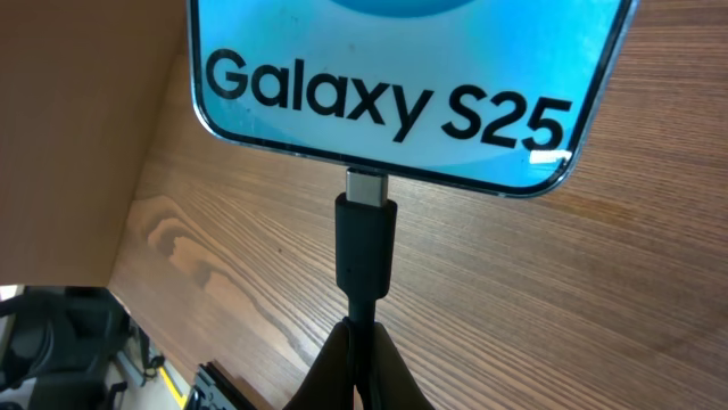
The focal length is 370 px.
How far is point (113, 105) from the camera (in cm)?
68.4
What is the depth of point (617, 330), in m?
0.27
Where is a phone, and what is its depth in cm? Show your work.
Position in the image: (438, 91)
Edge pixels: (192, 98), (600, 98)
Size in the image = 600 - 192 = 408 px
True size ≈ 7.0 cm
Depth = focal length × true size / size in the image = 370 × 7.0 / 408 = 6.3 cm
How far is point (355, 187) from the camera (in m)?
0.08
